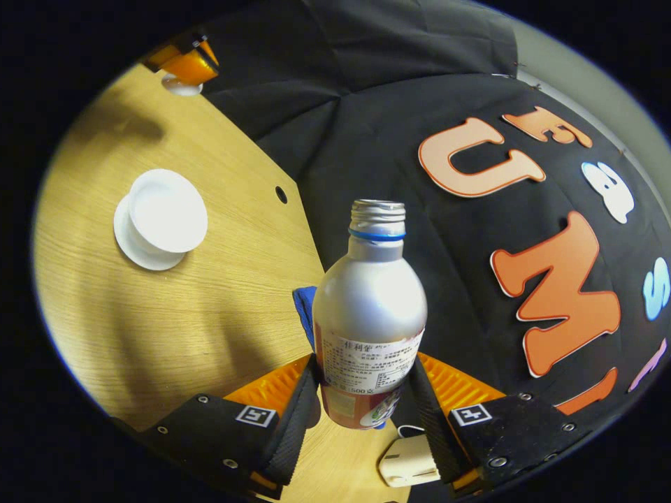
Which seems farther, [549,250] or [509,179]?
[509,179]

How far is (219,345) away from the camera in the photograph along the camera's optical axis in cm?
21.6

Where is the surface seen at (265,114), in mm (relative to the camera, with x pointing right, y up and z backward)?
(-257, 534, -610)

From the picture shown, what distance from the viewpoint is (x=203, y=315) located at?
0.724 ft

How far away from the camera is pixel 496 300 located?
0.371 meters

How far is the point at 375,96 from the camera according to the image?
60.3cm

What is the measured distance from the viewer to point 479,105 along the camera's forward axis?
50.9 cm

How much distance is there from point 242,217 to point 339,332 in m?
0.367

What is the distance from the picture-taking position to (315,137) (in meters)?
0.665

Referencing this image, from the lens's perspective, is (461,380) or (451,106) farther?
(451,106)

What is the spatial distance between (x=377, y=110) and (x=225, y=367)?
84.3 cm

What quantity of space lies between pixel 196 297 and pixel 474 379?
280mm

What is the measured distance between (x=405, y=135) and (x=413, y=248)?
392 mm

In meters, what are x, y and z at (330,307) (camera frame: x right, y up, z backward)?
(-0.003, -0.027, -0.094)

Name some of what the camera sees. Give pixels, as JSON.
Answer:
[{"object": "silver water bottle", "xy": [368, 314]}]

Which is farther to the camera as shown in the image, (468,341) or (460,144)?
(460,144)

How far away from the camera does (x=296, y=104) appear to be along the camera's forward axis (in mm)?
610

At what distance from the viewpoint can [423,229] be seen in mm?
484
